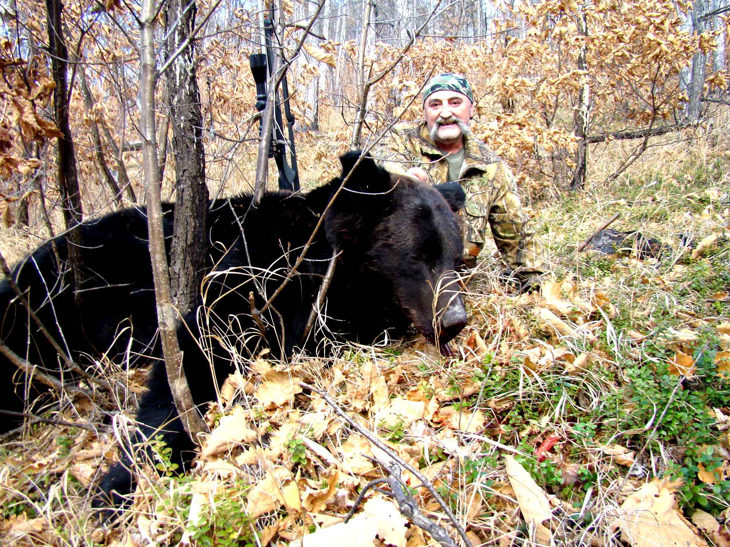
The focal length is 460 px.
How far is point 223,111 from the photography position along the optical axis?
643 centimetres

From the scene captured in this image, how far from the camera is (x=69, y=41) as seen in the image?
3207 millimetres

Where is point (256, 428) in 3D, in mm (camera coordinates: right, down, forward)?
(-522, 748, 2240)

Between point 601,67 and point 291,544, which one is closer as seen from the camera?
point 291,544

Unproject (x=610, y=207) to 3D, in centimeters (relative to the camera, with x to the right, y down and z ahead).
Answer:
(318, -86, 602)

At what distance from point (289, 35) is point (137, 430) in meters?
3.77

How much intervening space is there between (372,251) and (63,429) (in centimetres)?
213

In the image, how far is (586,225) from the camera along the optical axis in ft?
17.8

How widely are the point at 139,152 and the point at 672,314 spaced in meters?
8.24

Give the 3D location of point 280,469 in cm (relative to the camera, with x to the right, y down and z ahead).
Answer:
(-36, 84, 200)

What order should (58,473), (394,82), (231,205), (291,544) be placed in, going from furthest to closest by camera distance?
(394,82) > (231,205) > (58,473) > (291,544)

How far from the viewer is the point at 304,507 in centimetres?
180

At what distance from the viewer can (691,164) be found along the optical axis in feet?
23.4

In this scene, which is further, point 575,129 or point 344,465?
point 575,129

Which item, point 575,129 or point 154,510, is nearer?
point 154,510

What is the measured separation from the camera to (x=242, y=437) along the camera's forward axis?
2.17m

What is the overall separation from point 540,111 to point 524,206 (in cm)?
166

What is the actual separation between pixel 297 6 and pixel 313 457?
14.9 metres

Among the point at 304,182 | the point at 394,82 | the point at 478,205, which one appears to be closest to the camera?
the point at 478,205

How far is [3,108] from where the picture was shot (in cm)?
249

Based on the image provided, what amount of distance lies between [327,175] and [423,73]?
198 centimetres

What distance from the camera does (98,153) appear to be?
444 cm

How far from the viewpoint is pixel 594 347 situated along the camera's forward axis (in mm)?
2640
